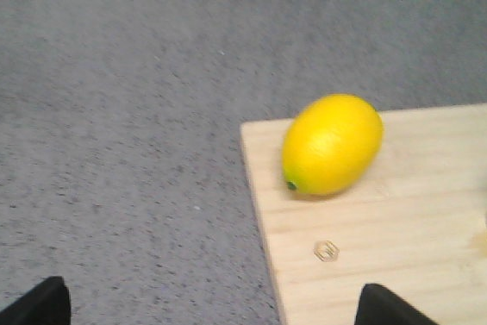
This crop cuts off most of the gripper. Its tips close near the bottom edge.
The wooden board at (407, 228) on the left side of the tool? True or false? False
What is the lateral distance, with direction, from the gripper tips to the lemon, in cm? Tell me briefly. About 8.3 cm to the right.
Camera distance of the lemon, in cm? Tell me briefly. Somewhere near 29.5 cm.
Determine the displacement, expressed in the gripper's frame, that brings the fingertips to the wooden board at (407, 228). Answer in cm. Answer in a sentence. Move 14.6 cm to the right, 6.8 cm down and 19.1 cm forward.
